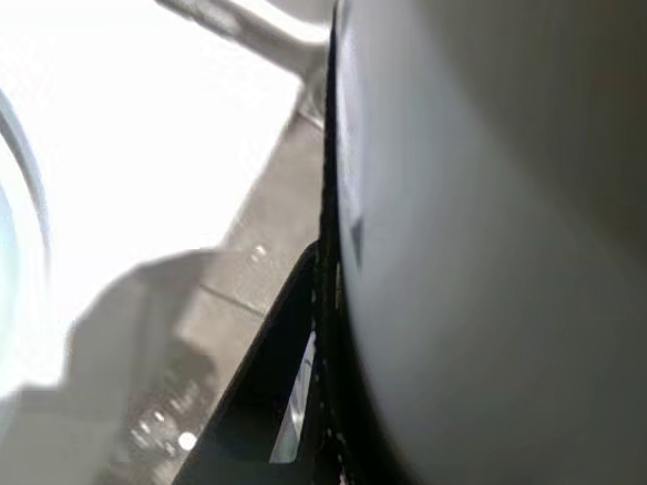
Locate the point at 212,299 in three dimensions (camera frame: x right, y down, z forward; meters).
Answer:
(-0.057, 0.030, 0.380)

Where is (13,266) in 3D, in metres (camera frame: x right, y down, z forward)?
(-0.165, 0.014, 0.407)

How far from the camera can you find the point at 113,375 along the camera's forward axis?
1.167 ft

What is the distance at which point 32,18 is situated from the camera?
1.205 ft

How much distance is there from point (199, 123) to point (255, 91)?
3.7 centimetres

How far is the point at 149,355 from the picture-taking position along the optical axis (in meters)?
0.364

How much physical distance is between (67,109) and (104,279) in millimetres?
84

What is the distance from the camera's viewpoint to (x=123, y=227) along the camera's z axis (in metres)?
0.372

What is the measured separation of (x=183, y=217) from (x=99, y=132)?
5.7cm

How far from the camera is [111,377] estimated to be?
0.355 metres

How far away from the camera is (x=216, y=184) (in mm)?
391

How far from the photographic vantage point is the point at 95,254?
1.196 feet

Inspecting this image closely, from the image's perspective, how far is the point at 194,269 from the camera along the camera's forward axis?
0.380 metres

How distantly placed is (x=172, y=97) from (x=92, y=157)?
0.051 meters

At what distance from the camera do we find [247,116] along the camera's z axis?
1.314 feet

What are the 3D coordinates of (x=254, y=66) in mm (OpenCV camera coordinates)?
(-36, -95, 405)
